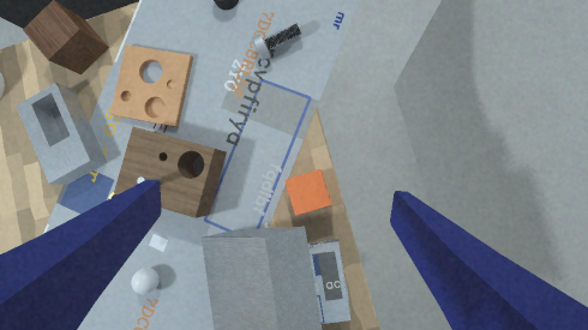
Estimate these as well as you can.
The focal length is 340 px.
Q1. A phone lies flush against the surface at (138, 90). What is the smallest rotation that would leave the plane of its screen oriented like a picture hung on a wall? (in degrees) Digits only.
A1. 90

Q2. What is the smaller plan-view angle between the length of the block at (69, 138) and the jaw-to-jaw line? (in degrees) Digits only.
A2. 60

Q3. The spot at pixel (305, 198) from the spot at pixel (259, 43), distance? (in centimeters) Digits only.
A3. 19

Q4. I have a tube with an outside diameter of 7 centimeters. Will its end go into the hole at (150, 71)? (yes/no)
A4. no

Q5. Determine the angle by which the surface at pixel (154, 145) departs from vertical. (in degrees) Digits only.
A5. 90

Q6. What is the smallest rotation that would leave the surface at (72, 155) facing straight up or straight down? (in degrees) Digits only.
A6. 0

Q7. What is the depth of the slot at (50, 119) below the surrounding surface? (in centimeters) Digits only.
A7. 3

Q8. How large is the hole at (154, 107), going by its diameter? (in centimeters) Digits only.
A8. 3

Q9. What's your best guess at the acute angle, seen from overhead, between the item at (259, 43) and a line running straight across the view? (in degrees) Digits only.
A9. 24

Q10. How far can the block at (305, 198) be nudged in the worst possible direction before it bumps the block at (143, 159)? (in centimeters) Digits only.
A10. 9

